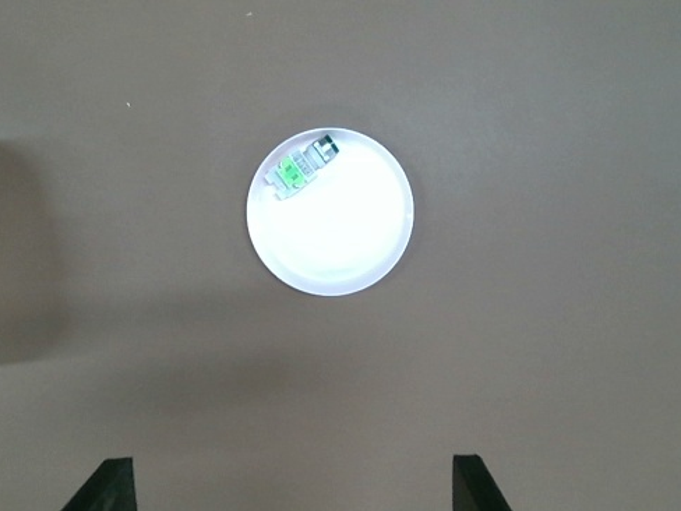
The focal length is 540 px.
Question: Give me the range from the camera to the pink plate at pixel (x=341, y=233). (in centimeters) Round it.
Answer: 61 cm.

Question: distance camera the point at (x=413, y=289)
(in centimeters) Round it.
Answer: 62 cm.

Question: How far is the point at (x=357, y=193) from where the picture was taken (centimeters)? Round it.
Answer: 60 cm.

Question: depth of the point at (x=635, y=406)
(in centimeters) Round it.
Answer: 64 cm.

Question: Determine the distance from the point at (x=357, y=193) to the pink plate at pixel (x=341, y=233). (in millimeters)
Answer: 49 mm.

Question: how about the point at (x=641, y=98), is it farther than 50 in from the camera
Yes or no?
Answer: No.

